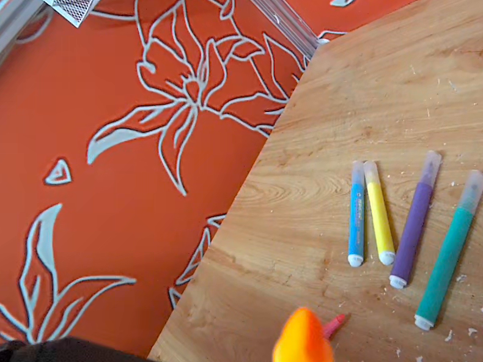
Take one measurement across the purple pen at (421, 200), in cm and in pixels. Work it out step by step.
Real span ≈ 13.6 cm
Edges: (397, 288), (435, 152)
Span in the image = √((435 - 397)² + (288 - 152)²) = 141 px
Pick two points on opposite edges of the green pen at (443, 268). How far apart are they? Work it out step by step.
Real span ≈ 13.5 cm
Edges: (421, 328), (479, 171)
Span in the image = √((479 - 421)² + (328 - 171)²) = 167 px
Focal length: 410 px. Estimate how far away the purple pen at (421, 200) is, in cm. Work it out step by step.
Depth = focal length · real span / span in the image = 410 · 13.6 / 141 = 39.5 cm
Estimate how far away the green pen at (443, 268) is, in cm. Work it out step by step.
Depth = focal length · real span / span in the image = 410 · 13.5 / 167 = 33.1 cm
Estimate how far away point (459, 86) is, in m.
0.457
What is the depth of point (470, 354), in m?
0.288
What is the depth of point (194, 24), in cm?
77.1
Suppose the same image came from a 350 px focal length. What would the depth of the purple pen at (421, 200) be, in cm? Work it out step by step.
Depth = focal length · real span / span in the image = 350 · 13.6 / 141 = 33.8 cm
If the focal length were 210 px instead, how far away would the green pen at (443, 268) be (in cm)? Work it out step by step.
Depth = focal length · real span / span in the image = 210 · 13.5 / 167 = 17.0 cm
